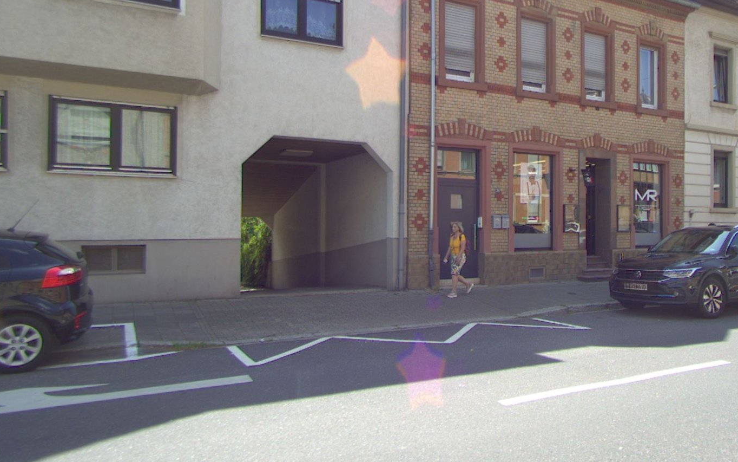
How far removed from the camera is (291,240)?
19550mm

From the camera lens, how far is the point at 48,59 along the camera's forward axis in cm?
888

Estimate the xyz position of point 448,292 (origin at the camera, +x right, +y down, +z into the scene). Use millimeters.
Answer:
(1703, 1251, 11212)

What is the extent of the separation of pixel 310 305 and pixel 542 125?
296 inches

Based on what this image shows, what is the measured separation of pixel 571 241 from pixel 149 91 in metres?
10.4

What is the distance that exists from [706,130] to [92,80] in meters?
16.6

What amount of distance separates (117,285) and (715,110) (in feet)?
56.8

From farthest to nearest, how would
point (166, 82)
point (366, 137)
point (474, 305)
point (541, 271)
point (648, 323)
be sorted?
point (541, 271) > point (366, 137) > point (474, 305) > point (166, 82) > point (648, 323)

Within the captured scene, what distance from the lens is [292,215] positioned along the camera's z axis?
19.5m

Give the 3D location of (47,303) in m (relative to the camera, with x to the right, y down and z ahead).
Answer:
(-3.49, 0.75, 6.24)

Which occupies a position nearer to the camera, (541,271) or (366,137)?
(366,137)

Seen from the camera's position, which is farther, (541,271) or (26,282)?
(541,271)

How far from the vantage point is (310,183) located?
17.6 meters

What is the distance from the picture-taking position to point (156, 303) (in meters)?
9.84

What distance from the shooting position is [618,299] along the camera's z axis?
9.56m

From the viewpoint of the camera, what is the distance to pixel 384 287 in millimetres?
12025

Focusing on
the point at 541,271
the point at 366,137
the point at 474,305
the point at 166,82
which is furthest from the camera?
the point at 541,271

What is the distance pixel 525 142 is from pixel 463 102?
6.56ft

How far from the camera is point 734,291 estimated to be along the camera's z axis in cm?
919

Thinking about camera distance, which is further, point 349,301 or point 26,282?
point 349,301

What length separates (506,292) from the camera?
38.0 feet

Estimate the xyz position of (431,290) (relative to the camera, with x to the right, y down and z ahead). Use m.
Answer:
(1.41, 1.27, 11.82)

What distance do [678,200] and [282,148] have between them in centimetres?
1178
